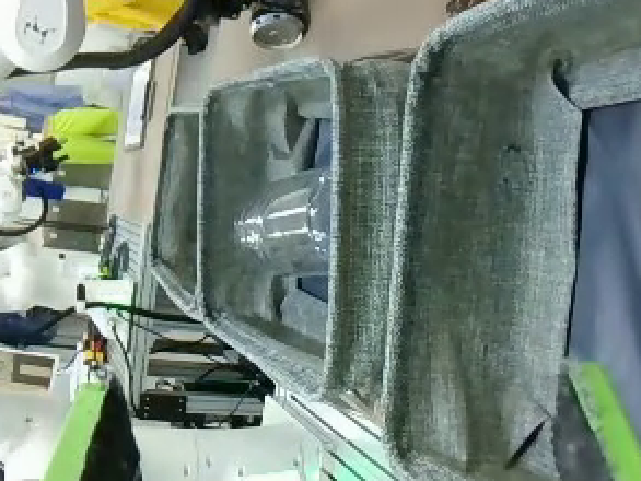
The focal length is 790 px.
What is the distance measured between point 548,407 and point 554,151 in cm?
13.2

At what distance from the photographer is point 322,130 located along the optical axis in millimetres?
716

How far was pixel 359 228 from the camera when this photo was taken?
1.548 ft

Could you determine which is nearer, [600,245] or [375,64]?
[600,245]

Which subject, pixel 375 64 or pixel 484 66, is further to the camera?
pixel 375 64

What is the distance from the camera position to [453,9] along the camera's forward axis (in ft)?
1.579

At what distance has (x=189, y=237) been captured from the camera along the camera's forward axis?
1.054 meters

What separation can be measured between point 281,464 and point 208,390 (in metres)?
1.595

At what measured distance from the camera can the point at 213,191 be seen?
28.55 inches

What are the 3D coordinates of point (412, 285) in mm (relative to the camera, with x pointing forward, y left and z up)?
(394, -46, -23)

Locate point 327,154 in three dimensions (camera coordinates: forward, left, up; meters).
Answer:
(0.703, -0.006, 0.077)

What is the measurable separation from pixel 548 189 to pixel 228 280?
401 mm

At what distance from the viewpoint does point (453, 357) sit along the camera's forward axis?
15.97 inches

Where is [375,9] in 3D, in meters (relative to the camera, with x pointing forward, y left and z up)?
(0.652, -0.047, 0.196)

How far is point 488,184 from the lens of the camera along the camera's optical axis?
0.413m

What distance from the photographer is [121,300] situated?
243.3 cm

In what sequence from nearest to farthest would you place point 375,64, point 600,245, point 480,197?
1. point 600,245
2. point 480,197
3. point 375,64

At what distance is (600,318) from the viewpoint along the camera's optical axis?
14.34 inches

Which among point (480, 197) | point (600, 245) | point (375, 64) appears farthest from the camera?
point (375, 64)

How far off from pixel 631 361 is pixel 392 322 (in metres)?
0.118

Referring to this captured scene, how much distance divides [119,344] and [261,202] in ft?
6.138

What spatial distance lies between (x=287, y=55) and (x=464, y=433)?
1.875 feet
